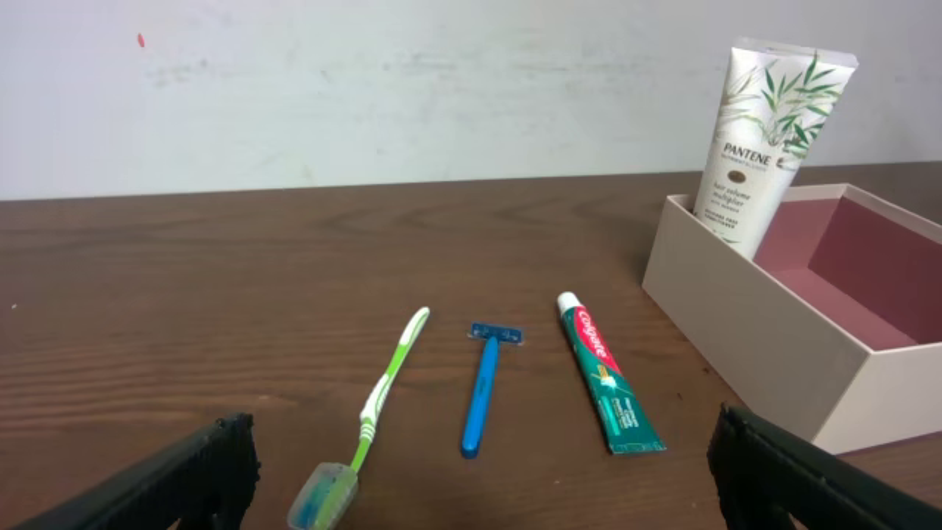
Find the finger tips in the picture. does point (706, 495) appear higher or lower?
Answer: In the picture, point (706, 495) appears lower than the finger tips.
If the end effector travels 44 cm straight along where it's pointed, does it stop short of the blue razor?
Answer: no
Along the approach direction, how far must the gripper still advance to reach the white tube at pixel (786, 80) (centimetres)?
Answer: About 24.3 cm, forward only.
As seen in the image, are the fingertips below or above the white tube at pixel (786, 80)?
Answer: The fingertips appear below the white tube at pixel (786, 80) in the image.
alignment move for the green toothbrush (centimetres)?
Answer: 7.5 cm left and 14.1 cm down, then it's aligned.
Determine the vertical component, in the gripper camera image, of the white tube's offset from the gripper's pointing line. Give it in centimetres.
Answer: Approximately 4.6 cm up.
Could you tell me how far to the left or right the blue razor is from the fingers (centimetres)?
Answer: Roughly 1.5 cm right.
